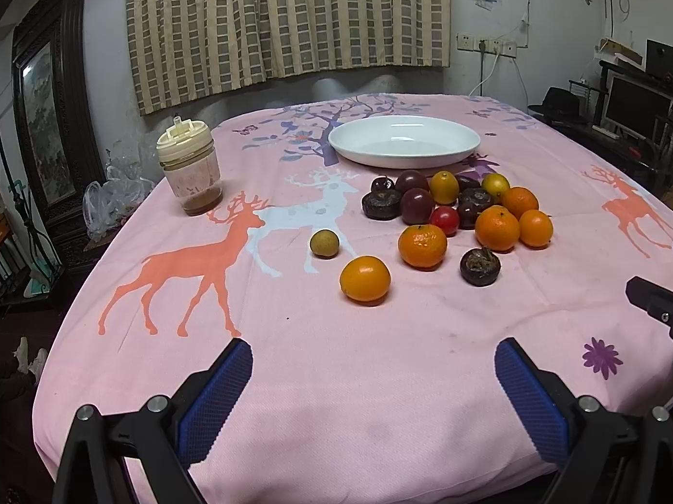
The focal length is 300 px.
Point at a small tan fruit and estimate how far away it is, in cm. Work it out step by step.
Position in the image: (324, 243)
Edges: (309, 244), (339, 244)
Size in pixels = 339 − 309 = 30 px
Real size ≈ 2.9 cm
Depth = focal length × real size / size in pixels = 300 × 2.9 / 30 = 29.0 cm
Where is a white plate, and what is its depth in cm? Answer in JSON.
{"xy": [404, 161], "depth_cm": 38.6}
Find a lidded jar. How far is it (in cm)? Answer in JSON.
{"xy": [190, 167], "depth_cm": 32.0}
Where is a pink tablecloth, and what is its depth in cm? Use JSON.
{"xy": [377, 400], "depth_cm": 16.4}
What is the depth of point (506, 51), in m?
1.127
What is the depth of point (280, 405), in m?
0.163
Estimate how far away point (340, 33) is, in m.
0.945
